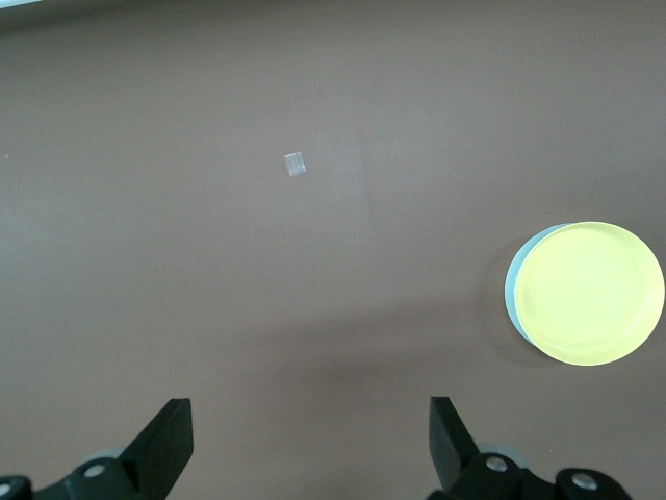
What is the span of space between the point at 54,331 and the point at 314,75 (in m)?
0.53

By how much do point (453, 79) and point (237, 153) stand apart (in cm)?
30.3

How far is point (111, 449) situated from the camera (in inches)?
23.82

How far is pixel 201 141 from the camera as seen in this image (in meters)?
0.55

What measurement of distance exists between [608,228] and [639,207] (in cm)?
5.6

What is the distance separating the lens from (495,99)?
1.718 ft

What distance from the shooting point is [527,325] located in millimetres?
529

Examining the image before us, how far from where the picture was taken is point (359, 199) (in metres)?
0.55

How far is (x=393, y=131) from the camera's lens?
536 millimetres

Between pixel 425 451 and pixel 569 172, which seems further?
pixel 425 451

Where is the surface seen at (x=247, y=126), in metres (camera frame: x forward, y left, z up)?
(0.548, 0.121, 0.174)

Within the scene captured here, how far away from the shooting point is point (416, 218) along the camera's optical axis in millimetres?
544

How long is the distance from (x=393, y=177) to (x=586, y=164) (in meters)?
0.25

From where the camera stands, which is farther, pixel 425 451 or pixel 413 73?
pixel 425 451

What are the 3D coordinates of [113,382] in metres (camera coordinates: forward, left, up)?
(0.595, 0.330, -0.191)

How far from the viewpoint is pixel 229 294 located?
57.1 cm

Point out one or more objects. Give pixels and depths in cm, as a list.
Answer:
- small pale square (293, 163): 54.8 cm
